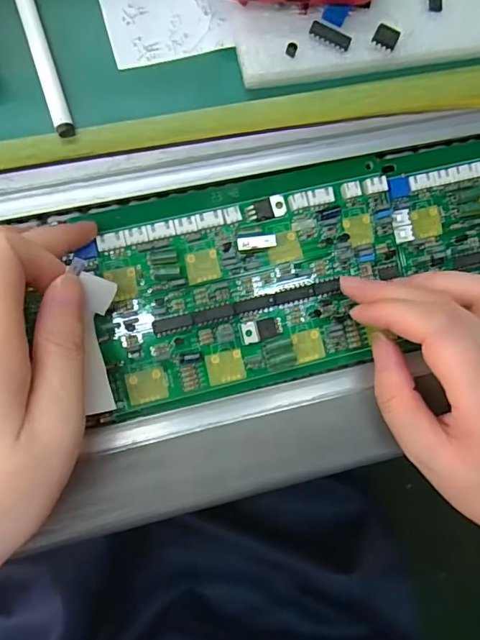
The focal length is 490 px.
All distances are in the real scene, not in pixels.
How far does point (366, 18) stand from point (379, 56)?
1.9 centimetres

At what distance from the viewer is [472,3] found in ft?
0.761

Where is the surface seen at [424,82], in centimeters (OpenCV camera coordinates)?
(8.8, -11.4, 23.4)

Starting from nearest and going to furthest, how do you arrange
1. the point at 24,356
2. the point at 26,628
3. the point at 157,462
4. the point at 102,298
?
the point at 24,356
the point at 102,298
the point at 157,462
the point at 26,628

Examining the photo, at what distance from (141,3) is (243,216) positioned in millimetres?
107

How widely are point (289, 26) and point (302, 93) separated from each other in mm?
28

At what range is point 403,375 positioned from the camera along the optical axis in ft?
0.692

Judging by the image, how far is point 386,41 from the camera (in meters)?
0.223

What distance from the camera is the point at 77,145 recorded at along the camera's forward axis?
213mm

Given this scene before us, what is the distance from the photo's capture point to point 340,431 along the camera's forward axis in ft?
0.758

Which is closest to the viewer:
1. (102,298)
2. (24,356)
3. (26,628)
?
(24,356)

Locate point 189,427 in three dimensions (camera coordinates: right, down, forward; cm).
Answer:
(-2.4, 5.0, 22.7)

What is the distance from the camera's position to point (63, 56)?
21.6 centimetres

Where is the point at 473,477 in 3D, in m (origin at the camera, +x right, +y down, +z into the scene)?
(0.095, 0.064, 0.198)

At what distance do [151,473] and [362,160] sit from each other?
184mm

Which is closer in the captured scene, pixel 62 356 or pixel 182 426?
pixel 62 356

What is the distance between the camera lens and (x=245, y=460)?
227mm

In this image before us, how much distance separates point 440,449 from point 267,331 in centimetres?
9.1

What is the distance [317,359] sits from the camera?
0.793ft

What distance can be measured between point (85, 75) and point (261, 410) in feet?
0.564

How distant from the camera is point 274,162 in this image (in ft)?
0.766

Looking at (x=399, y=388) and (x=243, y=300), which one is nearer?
(x=399, y=388)
